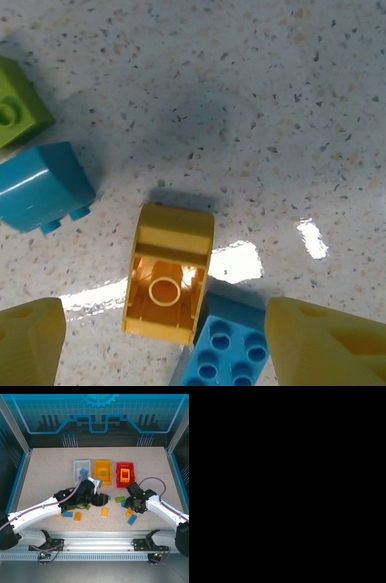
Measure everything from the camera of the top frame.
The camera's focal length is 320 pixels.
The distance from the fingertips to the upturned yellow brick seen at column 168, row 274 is 4 cm.
